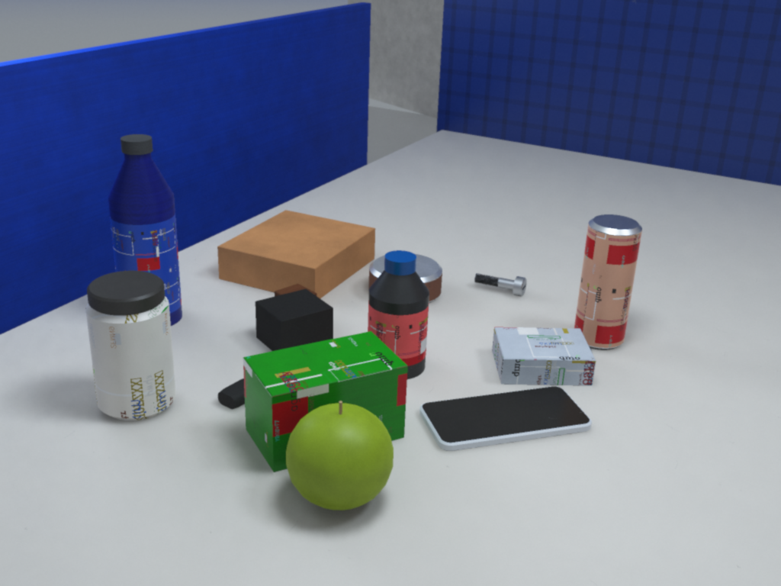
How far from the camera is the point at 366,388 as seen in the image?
71.8cm

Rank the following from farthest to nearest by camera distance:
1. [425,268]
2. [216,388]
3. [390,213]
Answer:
1. [390,213]
2. [425,268]
3. [216,388]

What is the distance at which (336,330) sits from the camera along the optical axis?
94.1 cm

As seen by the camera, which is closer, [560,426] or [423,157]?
[560,426]

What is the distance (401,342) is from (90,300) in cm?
28.1

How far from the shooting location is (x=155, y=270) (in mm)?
900

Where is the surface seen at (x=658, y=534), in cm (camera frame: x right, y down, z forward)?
(20.0, 18.0, 65.5)

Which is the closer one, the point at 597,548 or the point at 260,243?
the point at 597,548

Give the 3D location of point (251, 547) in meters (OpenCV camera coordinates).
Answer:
(-0.099, 0.181, 0.627)

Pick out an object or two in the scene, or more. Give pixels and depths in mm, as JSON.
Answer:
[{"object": "box", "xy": [297, 253], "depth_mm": 1019}]

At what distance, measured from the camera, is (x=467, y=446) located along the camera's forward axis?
74.5 centimetres

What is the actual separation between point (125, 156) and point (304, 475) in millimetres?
408

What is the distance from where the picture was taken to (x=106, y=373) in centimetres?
74.6

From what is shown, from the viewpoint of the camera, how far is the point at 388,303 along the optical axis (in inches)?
32.13

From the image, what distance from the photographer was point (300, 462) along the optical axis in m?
0.638

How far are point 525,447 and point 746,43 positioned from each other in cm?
97.8

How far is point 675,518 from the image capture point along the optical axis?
26.50 inches

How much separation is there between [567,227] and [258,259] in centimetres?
47.5
